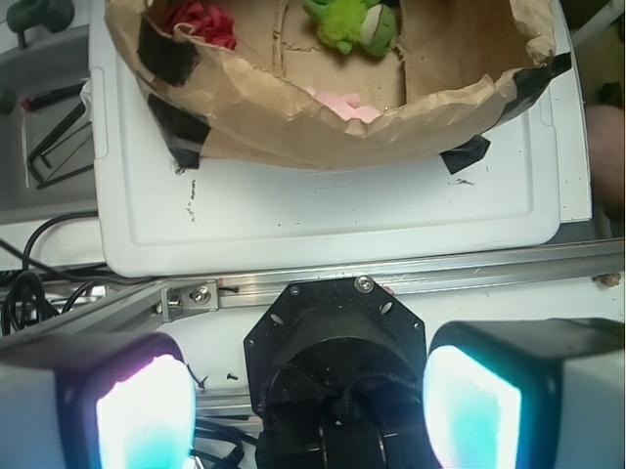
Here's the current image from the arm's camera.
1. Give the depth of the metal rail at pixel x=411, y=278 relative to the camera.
The metal rail at pixel x=411, y=278 appears at a camera distance of 27.6 centimetres.
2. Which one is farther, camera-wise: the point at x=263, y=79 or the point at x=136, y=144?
Of the point at x=263, y=79 and the point at x=136, y=144, the one farther from the camera is the point at x=136, y=144.
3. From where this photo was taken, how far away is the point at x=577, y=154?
The camera sees the point at x=577, y=154 at a depth of 27.5 centimetres.
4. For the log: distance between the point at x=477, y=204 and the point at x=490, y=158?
Measured in 3D, the distance from the point at x=477, y=204 to the point at x=490, y=158 is 4.3 centimetres.
